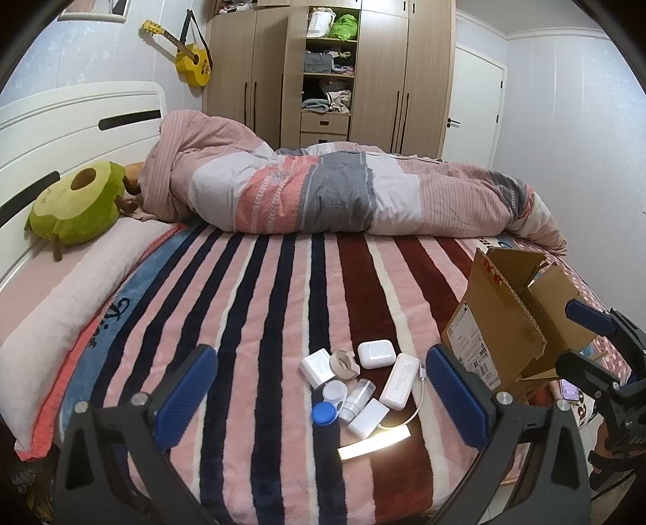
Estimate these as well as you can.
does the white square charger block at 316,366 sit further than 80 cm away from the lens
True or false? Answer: false
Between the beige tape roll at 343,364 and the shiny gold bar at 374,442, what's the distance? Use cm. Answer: 11.4 cm
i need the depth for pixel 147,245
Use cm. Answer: 50.0 cm
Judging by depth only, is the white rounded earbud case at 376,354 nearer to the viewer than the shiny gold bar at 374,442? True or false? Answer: false
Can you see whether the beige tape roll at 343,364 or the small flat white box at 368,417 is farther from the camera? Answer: the beige tape roll
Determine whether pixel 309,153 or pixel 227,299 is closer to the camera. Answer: pixel 227,299
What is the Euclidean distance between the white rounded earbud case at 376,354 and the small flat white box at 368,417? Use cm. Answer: 9.5 cm
